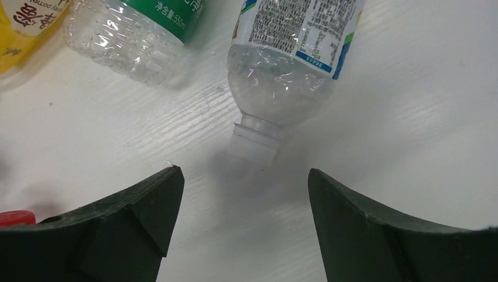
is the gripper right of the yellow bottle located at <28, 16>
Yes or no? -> yes
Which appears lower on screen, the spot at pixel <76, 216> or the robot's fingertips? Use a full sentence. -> The spot at pixel <76, 216> is lower in the picture.
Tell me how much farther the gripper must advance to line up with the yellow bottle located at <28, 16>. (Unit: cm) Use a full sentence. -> To be level with the yellow bottle located at <28, 16>, the gripper must still advance 7.9 cm.
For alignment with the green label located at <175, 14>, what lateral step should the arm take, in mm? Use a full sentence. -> I need to move sideways to line up with the green label located at <175, 14>, and the move is 40 mm to the left.
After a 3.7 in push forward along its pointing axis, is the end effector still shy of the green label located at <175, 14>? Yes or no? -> no
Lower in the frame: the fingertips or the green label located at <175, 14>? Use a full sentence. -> The fingertips are lower in the frame.
